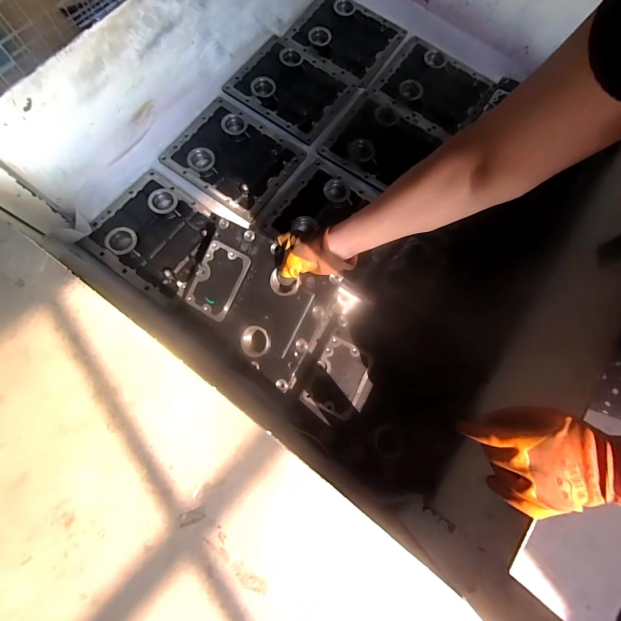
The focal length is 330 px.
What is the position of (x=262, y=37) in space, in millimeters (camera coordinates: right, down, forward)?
(-116, -656, 758)

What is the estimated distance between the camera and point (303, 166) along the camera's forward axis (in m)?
0.712

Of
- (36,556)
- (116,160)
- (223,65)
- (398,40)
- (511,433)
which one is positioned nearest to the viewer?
(511,433)

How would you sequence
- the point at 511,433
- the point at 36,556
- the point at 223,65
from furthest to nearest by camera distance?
the point at 36,556 > the point at 223,65 > the point at 511,433

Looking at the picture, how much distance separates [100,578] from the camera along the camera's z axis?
2.938 ft

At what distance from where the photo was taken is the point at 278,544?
0.993m

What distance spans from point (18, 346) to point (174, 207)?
82.2 centimetres

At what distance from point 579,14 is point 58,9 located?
51.67 inches

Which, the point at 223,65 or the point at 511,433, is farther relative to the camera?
the point at 223,65

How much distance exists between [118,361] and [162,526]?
0.490 meters

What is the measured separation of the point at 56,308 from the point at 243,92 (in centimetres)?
86.6

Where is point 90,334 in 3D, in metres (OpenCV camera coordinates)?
(-0.688, 0.074, 1.009)

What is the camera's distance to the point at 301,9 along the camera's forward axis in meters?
0.809

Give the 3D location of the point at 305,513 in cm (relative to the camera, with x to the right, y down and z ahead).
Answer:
(-1.8, 65.0, 108.1)

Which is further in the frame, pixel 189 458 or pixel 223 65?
pixel 189 458

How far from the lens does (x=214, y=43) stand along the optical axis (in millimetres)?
656

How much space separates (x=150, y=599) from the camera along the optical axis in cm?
90.9

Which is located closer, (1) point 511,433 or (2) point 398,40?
(1) point 511,433

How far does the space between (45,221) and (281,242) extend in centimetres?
42.4

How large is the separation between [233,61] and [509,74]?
2.127 ft

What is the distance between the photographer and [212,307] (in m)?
0.576

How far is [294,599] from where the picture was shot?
94.5cm

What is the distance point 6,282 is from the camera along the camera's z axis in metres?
1.056
